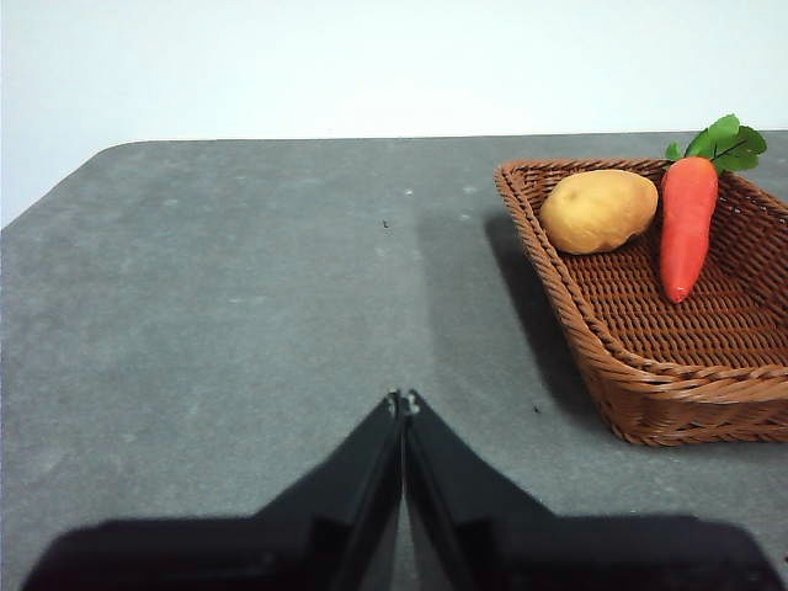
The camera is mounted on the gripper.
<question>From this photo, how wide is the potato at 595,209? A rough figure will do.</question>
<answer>Approximately 8 cm</answer>
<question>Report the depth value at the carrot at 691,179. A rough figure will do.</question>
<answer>Approximately 42 cm</answer>
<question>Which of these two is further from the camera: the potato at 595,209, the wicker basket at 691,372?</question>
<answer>The potato</answer>
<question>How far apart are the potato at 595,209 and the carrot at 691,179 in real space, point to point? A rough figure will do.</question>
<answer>Approximately 8 cm</answer>
